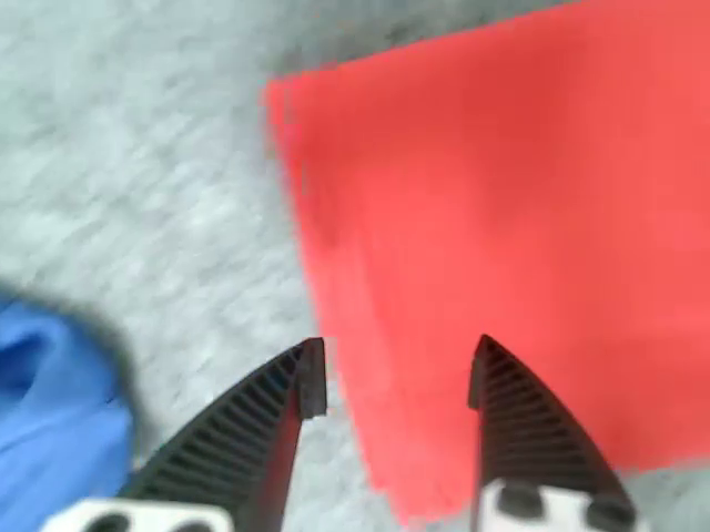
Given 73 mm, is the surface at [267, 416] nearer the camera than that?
no
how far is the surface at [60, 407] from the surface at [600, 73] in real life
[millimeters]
Around 185 mm.
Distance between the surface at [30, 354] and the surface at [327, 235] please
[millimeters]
~101 mm
